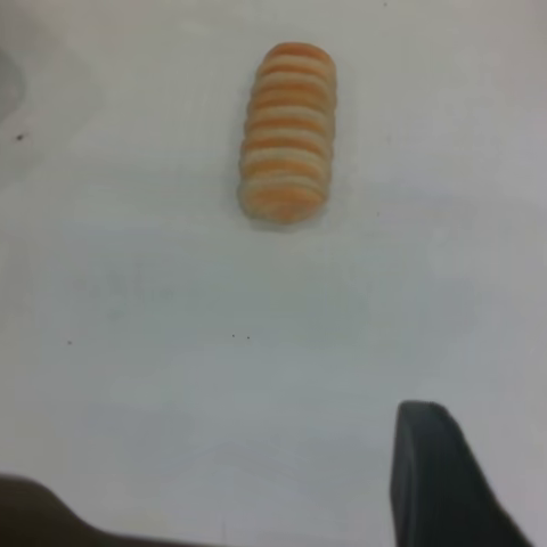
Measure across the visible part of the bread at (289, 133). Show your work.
Physical size ≈ 6.1 cm
Edge pixels: (245, 130), (333, 137)
Size in pixels = √((333 − 245)² + (137 − 130)²) = 88 px
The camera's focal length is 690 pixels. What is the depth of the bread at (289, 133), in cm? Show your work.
Distance = focal length × physical size / size in pixels = 690 × 6.1 / 88 = 47.8 cm
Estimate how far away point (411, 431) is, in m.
0.11
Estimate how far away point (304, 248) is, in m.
0.48
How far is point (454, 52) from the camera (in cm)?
55.4
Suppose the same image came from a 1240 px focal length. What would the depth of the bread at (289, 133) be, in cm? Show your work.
Distance = focal length × physical size / size in pixels = 1240 × 6.1 / 88 = 86.0 cm
